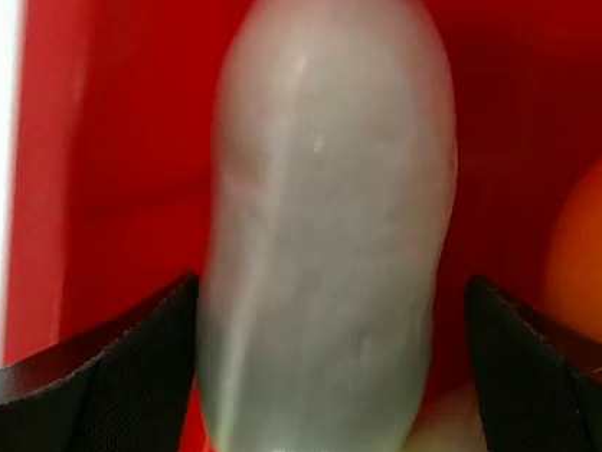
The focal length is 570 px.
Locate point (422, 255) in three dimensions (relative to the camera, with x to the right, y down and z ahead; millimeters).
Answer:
(25, 6, 113)

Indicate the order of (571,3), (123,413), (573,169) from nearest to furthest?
1. (123,413)
2. (571,3)
3. (573,169)

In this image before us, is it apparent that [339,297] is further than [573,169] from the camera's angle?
No

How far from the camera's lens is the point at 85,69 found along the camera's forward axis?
0.301 ft

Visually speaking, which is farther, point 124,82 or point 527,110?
point 527,110

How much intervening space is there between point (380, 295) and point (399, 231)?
0.044 feet

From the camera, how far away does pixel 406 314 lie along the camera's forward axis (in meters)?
0.114

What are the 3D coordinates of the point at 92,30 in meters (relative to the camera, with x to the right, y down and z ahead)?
(-0.032, -0.030, 0.090)

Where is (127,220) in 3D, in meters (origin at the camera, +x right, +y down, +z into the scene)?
(-0.034, -0.001, 0.114)

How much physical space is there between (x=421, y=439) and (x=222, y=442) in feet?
0.151

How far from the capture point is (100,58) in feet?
0.305

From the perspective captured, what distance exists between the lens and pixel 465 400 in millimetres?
131

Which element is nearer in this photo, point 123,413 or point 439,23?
point 123,413

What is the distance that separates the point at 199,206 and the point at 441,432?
0.254 ft

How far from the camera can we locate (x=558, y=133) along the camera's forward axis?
0.139 m

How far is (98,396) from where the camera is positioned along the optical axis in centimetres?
8.4

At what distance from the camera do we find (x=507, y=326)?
0.351 feet

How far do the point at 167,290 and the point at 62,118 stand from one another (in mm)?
45

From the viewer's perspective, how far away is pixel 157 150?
0.114 meters

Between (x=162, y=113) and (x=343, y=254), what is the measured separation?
0.044m

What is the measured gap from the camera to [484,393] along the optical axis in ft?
0.385

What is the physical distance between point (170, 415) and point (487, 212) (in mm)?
93

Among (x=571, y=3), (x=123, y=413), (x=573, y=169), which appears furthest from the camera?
(x=573, y=169)
